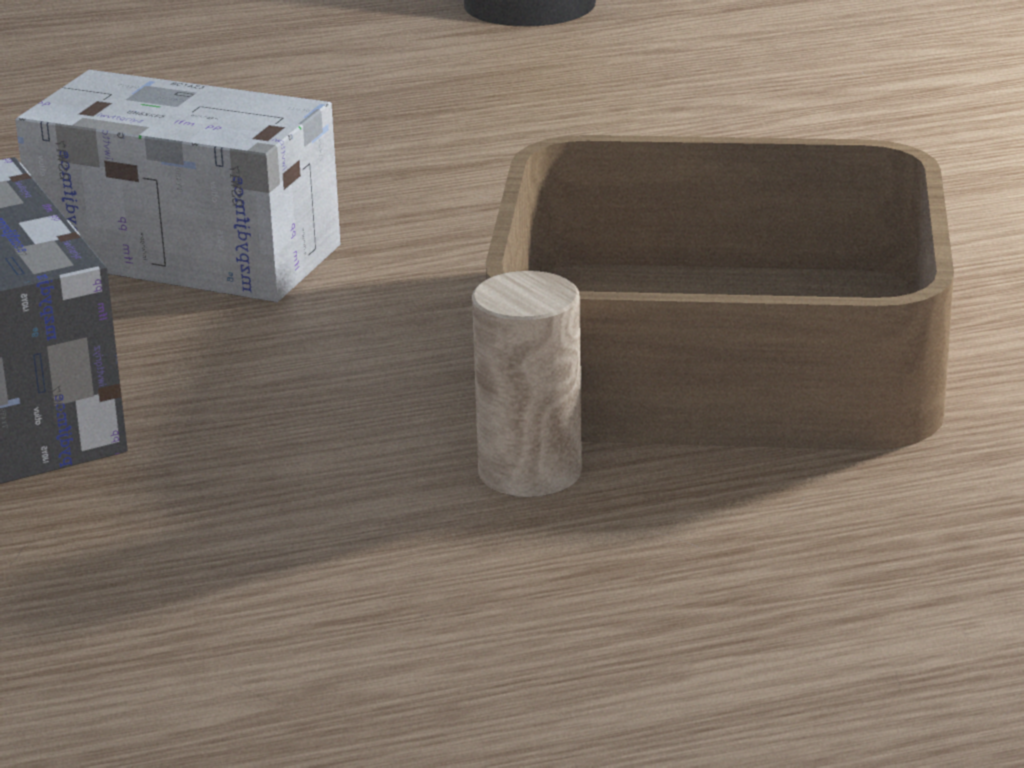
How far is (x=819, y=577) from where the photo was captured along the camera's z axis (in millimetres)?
885

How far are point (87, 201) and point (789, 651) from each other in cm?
42.2

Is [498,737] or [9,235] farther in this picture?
[9,235]

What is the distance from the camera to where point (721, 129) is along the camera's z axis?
1.251 m

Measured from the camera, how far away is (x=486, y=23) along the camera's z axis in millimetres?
1396

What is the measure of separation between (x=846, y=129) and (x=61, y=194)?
0.398m

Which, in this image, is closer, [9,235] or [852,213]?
[9,235]

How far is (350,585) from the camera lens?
88.8 cm

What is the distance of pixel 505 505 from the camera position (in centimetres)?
93.4

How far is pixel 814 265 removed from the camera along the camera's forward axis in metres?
1.099

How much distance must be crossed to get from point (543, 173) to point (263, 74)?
0.302 m

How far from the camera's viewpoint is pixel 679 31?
137.7cm

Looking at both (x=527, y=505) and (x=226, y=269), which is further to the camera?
(x=226, y=269)

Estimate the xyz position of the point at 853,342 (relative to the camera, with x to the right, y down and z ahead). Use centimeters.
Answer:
(13.0, -1.6, 94.2)

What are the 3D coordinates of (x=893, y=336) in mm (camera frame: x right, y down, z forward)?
(145, -18, 941)

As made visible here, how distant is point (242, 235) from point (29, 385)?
165 mm

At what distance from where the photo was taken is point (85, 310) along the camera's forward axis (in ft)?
3.088
